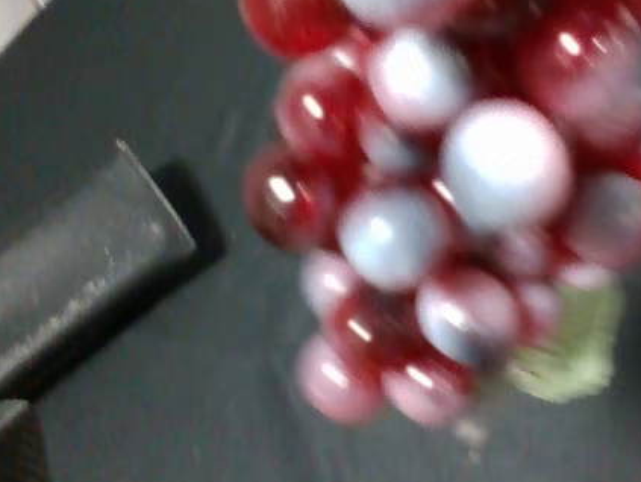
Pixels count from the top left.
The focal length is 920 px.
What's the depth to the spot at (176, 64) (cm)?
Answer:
Estimated at 52.6 cm.
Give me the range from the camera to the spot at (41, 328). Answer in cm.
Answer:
Close to 41.3 cm.
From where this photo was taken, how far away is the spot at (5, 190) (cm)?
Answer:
About 49.9 cm.
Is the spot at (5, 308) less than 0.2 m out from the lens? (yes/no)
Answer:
no
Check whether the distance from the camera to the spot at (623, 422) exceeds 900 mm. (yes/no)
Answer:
no
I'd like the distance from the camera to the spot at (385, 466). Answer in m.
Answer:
About 0.383 m.
